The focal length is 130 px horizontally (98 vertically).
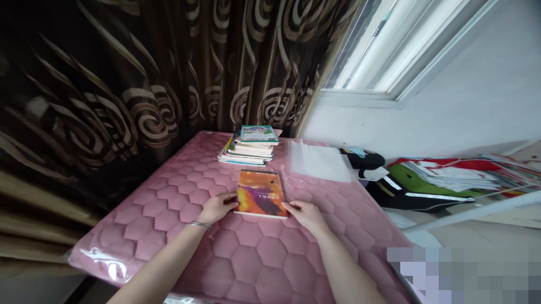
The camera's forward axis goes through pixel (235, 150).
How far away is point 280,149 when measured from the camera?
2.366ft

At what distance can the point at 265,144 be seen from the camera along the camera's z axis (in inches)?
20.35

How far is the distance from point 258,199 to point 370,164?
0.985 metres

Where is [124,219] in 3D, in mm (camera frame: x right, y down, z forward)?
(-300, 245, 359)

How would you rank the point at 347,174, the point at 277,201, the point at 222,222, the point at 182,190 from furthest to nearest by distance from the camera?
1. the point at 347,174
2. the point at 182,190
3. the point at 277,201
4. the point at 222,222

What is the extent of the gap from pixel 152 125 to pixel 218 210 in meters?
0.424

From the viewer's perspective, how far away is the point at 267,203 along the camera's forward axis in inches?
15.75

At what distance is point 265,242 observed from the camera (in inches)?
12.78

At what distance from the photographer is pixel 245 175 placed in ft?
1.635

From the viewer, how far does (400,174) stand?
106.2 centimetres

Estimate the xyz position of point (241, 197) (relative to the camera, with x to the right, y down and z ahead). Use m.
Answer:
(0.021, 0.190, 0.416)

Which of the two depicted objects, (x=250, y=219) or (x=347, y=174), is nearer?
(x=250, y=219)

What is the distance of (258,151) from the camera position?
53.2 cm

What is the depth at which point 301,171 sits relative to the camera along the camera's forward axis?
1.783 feet

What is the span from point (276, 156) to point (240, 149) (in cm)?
22.3

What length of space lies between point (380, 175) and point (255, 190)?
1113 millimetres

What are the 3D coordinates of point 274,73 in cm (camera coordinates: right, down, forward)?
(18.0, -47.6, 60.8)

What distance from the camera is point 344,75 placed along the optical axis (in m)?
1.146

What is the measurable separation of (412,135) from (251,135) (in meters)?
1.182

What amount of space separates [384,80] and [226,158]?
1.214 metres

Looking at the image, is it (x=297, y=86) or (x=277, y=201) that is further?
(x=297, y=86)

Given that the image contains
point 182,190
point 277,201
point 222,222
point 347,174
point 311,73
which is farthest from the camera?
point 311,73

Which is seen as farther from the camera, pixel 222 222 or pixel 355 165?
pixel 355 165
